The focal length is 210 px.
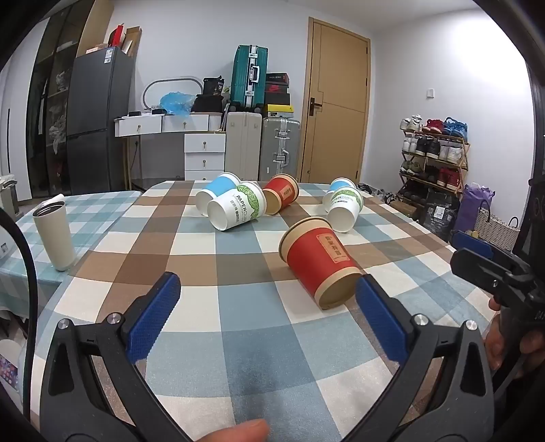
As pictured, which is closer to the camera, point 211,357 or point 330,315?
point 211,357

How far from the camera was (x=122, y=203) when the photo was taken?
0.629 metres

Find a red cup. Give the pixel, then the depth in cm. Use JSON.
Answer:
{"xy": [318, 260], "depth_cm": 19.8}

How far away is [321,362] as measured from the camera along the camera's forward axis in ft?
0.453

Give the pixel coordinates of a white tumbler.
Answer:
[54, 235]

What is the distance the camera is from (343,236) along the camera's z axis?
35.7 centimetres

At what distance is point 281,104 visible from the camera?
5.768 feet

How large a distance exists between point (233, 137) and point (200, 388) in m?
1.745

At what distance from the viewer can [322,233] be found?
0.720 ft

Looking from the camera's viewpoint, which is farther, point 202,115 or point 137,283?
point 202,115

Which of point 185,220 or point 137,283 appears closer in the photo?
point 137,283

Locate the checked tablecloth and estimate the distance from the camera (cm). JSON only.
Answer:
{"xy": [238, 306], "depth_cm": 19.6}

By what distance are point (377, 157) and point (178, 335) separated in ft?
9.294

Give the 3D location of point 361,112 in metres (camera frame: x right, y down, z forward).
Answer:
(1.271, -1.393, 2.385)

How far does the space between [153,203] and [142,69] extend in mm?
2165

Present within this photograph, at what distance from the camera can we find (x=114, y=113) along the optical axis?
1359 millimetres

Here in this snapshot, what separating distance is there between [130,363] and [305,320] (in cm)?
17.4

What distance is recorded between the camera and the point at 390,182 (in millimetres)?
2188

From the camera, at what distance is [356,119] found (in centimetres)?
240.8

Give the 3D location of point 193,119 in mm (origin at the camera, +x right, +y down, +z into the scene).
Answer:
(-606, -785, 1523)
